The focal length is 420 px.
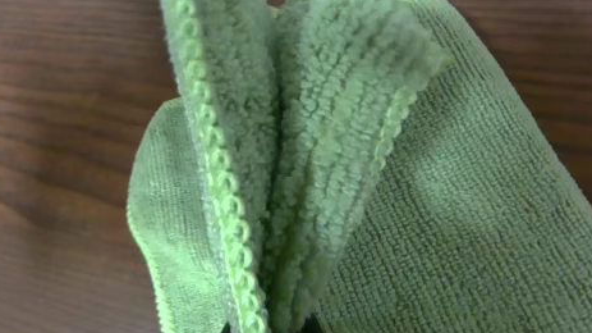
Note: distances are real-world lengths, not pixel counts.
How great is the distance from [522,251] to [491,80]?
0.061 meters

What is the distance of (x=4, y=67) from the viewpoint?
218mm

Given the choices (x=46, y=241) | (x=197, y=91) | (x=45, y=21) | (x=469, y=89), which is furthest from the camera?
(x=45, y=21)

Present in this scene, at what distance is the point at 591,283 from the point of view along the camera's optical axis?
13.7 cm

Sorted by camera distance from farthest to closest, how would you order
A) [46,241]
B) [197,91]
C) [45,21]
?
1. [45,21]
2. [46,241]
3. [197,91]

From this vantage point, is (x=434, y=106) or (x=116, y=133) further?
(x=116, y=133)

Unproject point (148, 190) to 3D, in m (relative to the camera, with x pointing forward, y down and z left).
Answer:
(0.162, 0.009, 0.059)

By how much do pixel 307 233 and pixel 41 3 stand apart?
0.752 ft

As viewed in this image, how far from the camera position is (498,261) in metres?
0.143

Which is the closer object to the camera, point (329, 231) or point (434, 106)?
point (329, 231)

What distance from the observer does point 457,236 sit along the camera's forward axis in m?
0.146

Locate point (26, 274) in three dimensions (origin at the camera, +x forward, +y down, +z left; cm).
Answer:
(18.1, 5.0, 12.4)

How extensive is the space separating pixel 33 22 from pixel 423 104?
0.215m

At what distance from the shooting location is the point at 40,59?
215 millimetres

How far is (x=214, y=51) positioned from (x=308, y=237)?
4.4cm

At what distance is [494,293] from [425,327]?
25 millimetres

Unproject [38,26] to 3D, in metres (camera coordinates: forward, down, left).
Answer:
(0.222, -0.079, 0.144)

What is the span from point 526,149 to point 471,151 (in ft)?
0.060

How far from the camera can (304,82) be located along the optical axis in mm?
96

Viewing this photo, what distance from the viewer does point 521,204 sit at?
14.5 centimetres

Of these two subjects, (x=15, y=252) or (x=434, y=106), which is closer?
(x=434, y=106)

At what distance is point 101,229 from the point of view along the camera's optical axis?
18.1cm

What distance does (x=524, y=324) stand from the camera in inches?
5.41
